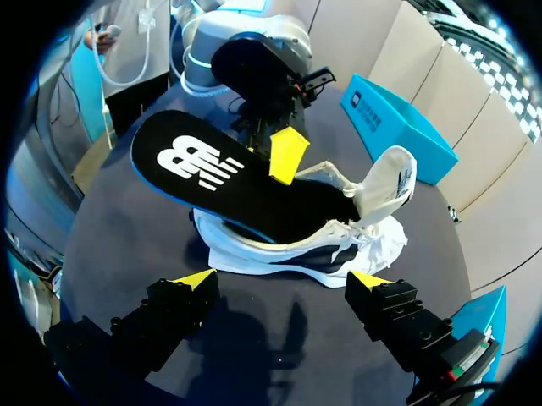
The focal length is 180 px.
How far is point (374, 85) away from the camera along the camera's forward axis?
1.620ft

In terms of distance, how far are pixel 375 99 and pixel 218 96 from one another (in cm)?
45.0

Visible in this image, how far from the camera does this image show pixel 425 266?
0.876 ft

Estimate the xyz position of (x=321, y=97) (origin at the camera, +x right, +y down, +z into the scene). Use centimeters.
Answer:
(14.6, -41.7, 56.9)

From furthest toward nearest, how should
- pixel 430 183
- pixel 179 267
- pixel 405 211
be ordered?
pixel 430 183 > pixel 405 211 > pixel 179 267

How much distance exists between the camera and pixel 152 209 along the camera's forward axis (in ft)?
0.716

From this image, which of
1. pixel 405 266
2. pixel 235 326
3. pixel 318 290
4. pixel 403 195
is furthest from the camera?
pixel 405 266

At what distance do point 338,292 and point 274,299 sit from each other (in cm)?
8.8

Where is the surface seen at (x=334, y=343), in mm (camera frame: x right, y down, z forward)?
(67, 176, 175)

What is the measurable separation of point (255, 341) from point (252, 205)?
162mm

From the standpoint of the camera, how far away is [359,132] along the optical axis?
1.504ft

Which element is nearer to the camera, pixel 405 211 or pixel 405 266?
pixel 405 266

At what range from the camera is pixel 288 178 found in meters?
0.131

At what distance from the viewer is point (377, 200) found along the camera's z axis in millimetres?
158

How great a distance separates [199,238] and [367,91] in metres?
0.561

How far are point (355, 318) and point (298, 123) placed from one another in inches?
9.79

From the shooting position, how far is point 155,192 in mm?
234

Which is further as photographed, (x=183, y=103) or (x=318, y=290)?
(x=183, y=103)

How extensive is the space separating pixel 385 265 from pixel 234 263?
0.191 meters

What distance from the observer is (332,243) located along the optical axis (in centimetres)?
15.3

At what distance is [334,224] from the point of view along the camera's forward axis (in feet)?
0.449

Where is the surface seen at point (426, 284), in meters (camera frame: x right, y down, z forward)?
(0.288, 0.153, 0.245)
